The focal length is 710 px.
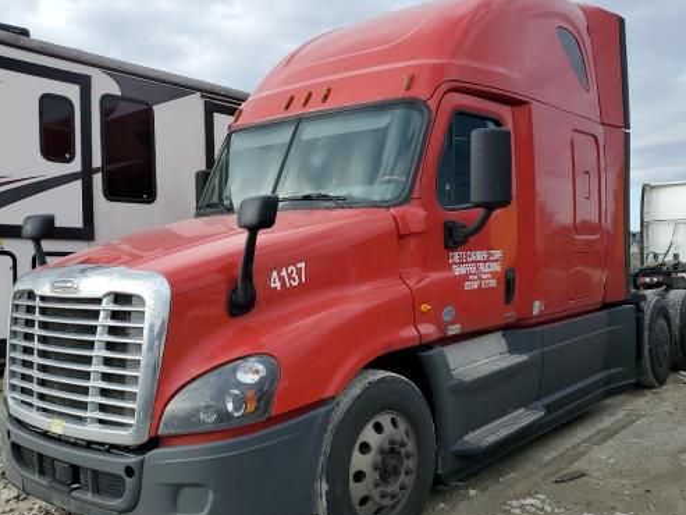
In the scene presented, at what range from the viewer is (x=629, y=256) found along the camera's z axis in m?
6.98

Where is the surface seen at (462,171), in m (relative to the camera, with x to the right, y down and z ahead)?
(0.74, -0.53, 4.38)

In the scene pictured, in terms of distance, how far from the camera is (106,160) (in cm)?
705

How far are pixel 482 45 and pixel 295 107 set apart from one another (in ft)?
4.27

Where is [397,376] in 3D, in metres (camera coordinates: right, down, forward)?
(0.29, 0.63, 3.74)

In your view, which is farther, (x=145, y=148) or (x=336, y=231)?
(x=145, y=148)

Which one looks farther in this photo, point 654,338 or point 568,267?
point 654,338

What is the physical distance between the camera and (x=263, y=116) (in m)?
4.99

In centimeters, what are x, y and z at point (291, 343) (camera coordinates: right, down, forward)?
(-23, 39, 322)

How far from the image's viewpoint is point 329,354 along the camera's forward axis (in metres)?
3.35

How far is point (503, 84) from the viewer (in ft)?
15.8

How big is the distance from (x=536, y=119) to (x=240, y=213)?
280 cm

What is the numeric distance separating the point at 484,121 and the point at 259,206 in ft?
6.94

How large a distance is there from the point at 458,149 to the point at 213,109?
4.44m

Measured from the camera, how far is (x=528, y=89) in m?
5.10

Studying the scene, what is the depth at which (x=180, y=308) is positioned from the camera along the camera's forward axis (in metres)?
3.11

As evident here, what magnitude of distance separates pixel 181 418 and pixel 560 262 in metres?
3.43

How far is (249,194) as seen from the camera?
4614mm

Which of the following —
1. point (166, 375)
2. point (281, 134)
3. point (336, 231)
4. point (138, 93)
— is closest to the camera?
point (166, 375)

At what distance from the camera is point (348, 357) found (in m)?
3.46

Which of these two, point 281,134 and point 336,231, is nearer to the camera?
point 336,231

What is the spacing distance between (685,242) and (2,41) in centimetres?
1938

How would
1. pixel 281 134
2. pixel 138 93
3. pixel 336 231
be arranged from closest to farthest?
pixel 336 231, pixel 281 134, pixel 138 93
